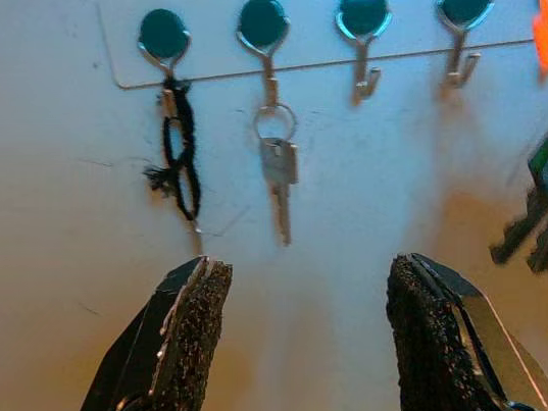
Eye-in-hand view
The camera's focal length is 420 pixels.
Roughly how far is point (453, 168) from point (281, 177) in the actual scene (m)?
0.071 meters
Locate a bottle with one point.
no bottle visible
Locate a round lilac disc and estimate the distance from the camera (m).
no round lilac disc in this image
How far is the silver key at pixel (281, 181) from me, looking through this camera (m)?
0.177 meters
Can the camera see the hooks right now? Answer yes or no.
yes
